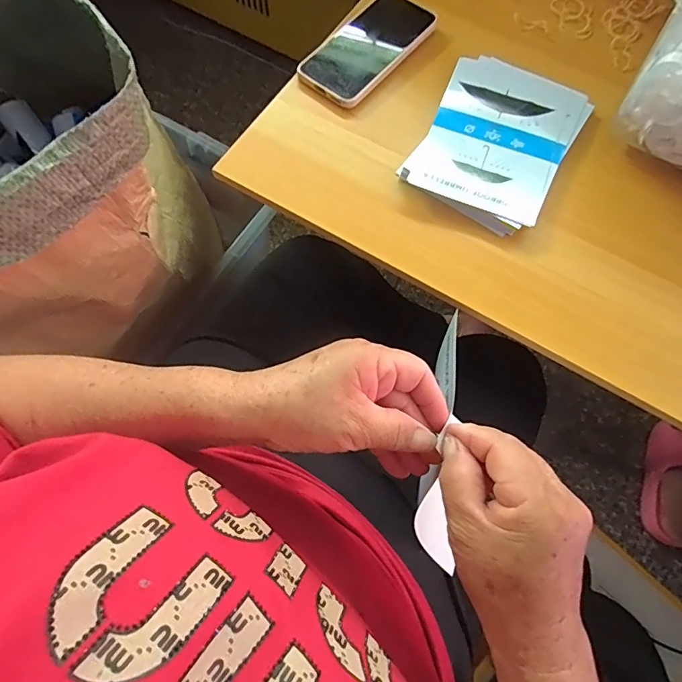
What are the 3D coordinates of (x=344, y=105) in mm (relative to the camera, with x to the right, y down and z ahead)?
(3, -244, 472)

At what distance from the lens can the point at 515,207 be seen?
16.33 inches

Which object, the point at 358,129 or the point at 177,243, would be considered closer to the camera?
the point at 358,129

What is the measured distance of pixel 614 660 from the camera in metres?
0.568

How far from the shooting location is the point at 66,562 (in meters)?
0.157

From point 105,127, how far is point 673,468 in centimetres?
99.2

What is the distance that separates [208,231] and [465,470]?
589 millimetres

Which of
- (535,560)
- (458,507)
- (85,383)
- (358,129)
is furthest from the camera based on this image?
(358,129)

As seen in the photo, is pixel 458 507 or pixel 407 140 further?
pixel 407 140

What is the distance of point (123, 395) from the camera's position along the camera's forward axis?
24.7cm

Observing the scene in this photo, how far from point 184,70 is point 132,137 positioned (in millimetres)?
1109

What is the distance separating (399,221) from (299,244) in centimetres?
15.9

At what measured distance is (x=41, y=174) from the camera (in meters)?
0.328

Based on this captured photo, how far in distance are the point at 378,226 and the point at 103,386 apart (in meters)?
0.285

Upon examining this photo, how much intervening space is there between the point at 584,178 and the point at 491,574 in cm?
38.4

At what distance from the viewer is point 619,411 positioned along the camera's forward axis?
3.037ft

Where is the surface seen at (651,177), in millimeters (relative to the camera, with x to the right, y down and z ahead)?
(307, -162, 450)

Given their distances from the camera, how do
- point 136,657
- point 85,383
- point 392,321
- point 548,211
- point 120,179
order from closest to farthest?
point 136,657 < point 85,383 < point 120,179 < point 548,211 < point 392,321

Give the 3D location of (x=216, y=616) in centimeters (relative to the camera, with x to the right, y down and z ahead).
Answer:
(-4.7, 10.3, 17.1)

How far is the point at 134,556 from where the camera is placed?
17.0cm

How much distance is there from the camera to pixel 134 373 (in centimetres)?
25.7

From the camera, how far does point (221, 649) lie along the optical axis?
16.8 cm

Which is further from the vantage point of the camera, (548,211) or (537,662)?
(548,211)
